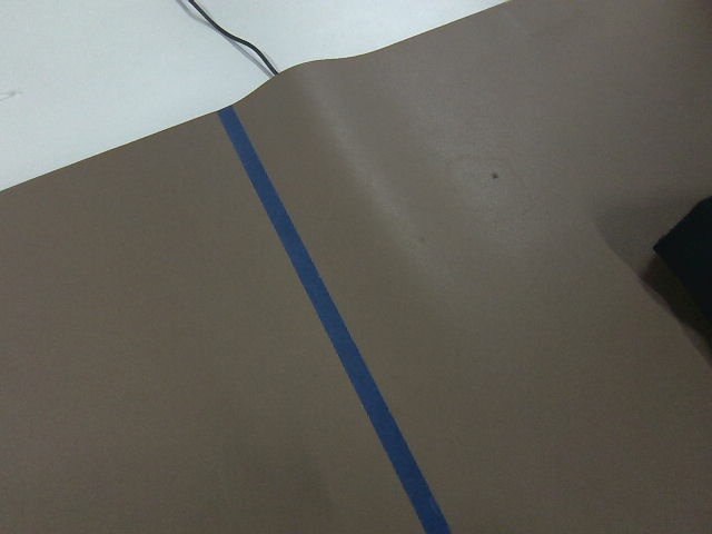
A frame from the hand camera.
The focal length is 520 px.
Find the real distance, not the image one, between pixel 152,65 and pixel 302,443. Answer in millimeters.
approximately 389 mm
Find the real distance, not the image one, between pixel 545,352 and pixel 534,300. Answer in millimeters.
approximately 27 mm
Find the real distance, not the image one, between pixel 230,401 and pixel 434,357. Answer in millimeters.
approximately 100 mm
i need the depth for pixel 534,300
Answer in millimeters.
approximately 262 mm
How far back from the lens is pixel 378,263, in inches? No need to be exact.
approximately 11 in
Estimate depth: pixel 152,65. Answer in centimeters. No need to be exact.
approximately 47 cm
